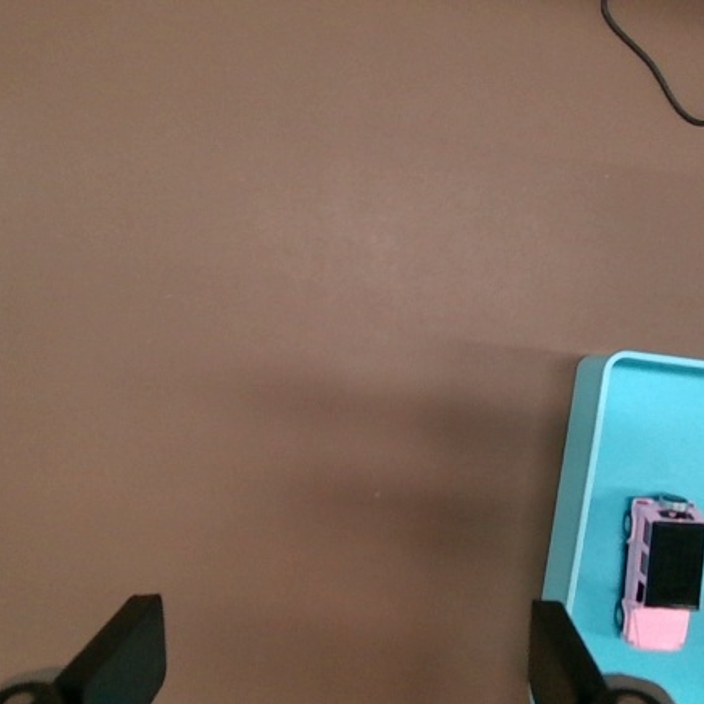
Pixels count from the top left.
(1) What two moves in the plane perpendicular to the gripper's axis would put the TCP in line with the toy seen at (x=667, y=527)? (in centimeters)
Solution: Right by 22.1 cm, down by 8.0 cm
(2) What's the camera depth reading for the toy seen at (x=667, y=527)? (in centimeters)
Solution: 47.0 cm
